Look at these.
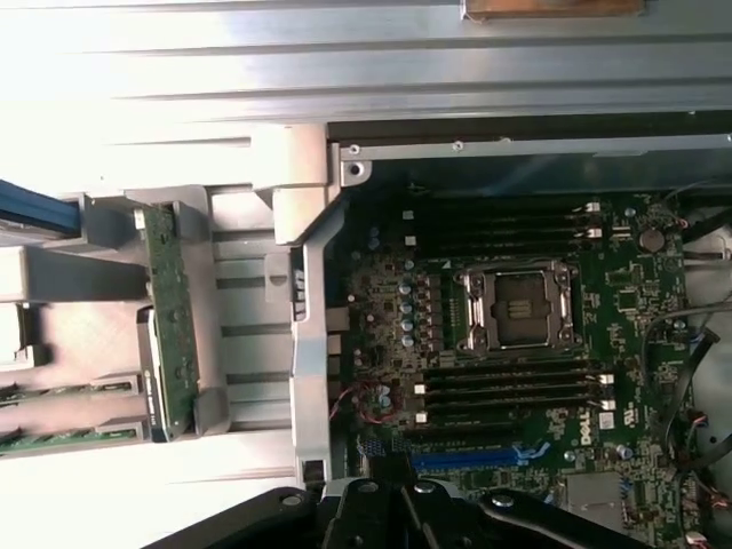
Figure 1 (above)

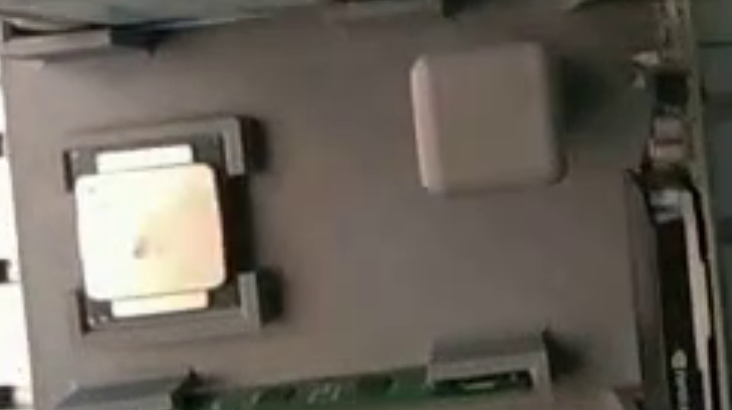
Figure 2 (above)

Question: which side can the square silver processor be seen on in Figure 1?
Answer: Right

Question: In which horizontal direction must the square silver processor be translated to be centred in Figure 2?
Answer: Right

